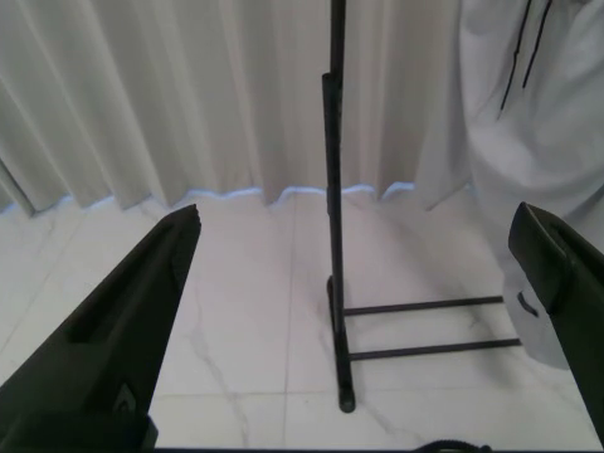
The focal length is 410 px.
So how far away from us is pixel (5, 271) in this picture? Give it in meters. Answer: roughly 1.420 m
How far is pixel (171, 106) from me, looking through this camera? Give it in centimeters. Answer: roughly 139.7 cm
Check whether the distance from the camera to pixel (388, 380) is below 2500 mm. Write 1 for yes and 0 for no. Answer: 1
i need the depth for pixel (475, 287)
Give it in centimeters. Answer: roughly 123.7 cm
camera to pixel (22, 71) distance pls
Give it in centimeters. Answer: roughly 125.5 cm
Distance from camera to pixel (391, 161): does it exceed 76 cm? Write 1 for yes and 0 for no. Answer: 1
